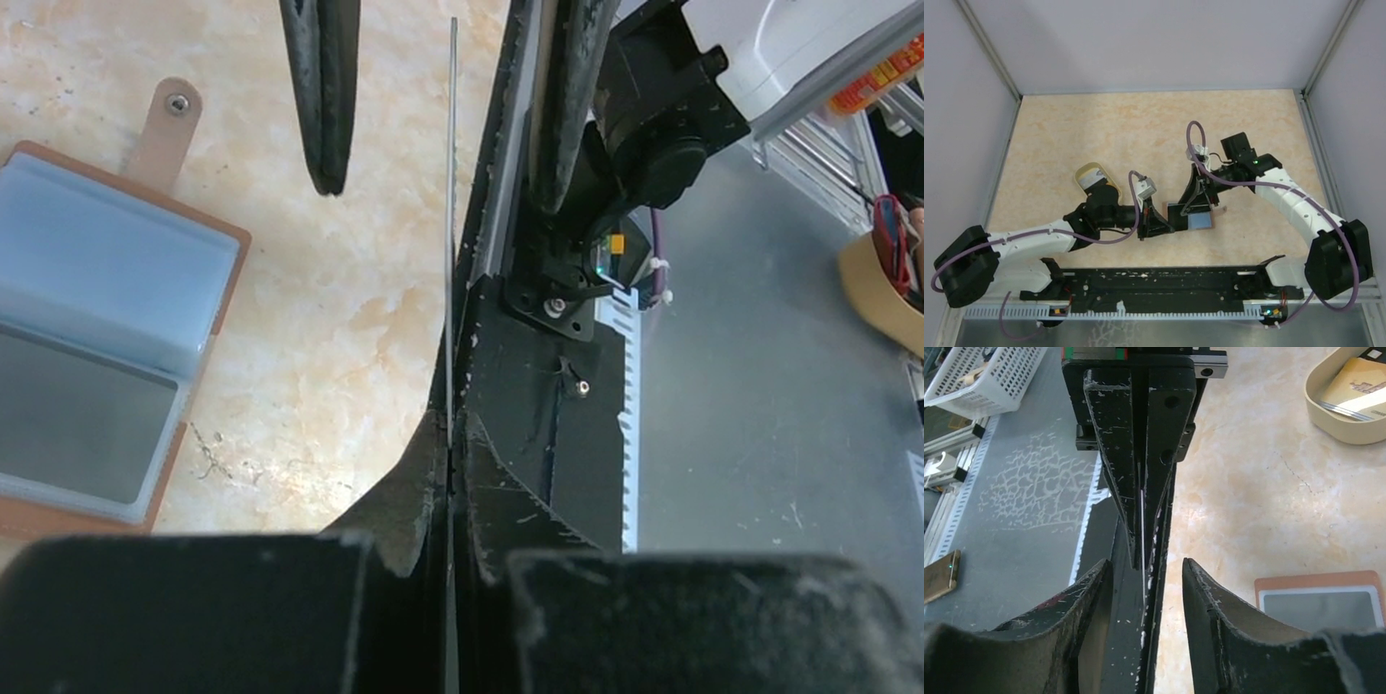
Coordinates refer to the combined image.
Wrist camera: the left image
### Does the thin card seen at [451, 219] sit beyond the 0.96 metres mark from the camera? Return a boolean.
false

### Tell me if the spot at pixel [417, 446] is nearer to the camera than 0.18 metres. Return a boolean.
true

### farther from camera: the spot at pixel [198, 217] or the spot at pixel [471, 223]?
the spot at pixel [471, 223]

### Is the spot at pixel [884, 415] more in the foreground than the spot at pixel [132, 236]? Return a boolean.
false

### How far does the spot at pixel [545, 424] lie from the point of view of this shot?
0.363 metres

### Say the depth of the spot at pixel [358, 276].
0.339 metres

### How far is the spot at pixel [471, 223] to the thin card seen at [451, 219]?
0.020 metres

